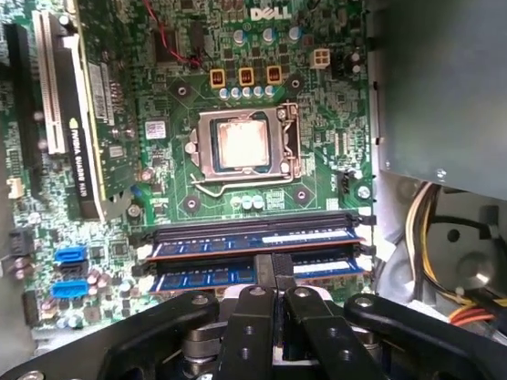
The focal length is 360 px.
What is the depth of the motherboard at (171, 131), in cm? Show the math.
True size ≈ 24.3 cm
Opposite edges: (4, 144), (368, 116)
Apparent size = √((368 - 4)² + (144 - 116)²) = 365 px
Distance from the camera = focal length · true size / apparent size = 360 · 24.3 / 365 = 24.0 cm
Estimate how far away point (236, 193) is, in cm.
24.6
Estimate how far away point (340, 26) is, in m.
0.24
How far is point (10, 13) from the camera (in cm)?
22.5
